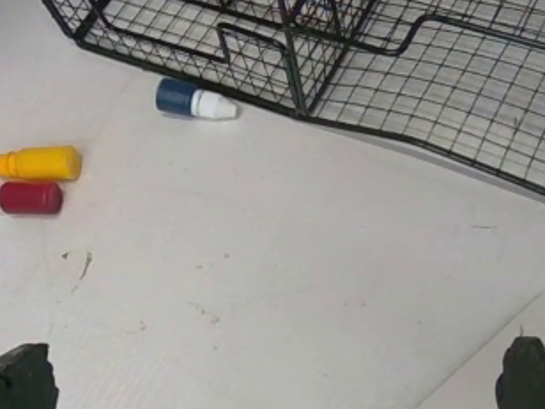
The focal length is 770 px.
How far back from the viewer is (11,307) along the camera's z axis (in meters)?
0.457

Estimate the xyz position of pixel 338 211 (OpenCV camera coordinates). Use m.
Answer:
(0.039, 0.005, 0.446)

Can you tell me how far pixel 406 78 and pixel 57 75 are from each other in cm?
23.8

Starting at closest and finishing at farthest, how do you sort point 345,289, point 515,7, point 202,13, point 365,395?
point 365,395 → point 345,289 → point 515,7 → point 202,13

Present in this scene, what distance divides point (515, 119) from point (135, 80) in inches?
9.74

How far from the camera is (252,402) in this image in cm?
40.1

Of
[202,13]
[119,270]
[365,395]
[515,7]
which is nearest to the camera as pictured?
[365,395]

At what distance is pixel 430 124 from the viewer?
0.462 m

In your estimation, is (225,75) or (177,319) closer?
(177,319)

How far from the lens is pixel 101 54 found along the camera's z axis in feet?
1.759

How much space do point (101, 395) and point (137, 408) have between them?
2.3cm

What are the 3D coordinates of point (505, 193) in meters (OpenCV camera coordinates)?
(0.132, -0.005, 0.432)

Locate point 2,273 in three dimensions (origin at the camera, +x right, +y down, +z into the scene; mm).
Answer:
(-166, 43, 469)

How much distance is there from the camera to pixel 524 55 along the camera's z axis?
1.558ft

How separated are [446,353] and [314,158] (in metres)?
0.144

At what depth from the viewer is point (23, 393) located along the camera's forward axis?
0.420 ft

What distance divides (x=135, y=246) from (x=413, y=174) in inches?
6.72

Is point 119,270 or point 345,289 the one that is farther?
point 119,270

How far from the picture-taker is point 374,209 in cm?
44.3

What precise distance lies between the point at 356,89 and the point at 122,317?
0.200 m

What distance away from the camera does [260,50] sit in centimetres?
51.0

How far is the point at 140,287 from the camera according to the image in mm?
447

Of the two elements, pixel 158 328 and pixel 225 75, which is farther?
pixel 225 75
